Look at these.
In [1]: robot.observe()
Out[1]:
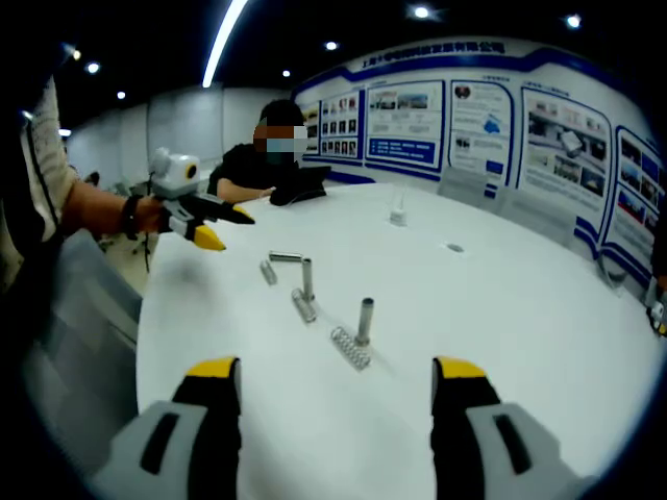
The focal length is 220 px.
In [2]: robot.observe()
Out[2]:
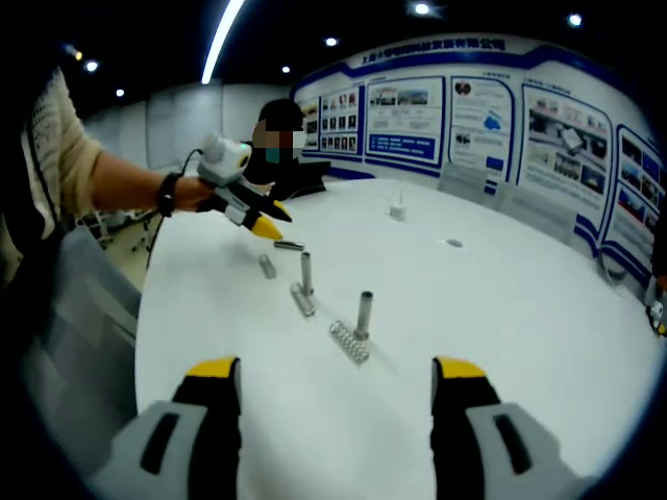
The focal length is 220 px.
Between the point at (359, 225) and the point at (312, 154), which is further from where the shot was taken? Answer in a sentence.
The point at (312, 154) sits farther back.

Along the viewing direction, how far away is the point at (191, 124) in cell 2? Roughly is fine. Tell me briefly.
Roughly 3.1 meters from the viewpoint.

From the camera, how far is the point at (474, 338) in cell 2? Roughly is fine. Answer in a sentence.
It's about 0.2 meters away.

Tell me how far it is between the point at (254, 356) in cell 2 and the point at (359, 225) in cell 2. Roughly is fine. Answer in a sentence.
My estimate is 0.4 meters.

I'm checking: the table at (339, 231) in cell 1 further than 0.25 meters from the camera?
yes

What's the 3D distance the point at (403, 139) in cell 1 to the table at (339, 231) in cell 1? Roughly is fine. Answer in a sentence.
That's roughly 2.3 meters.

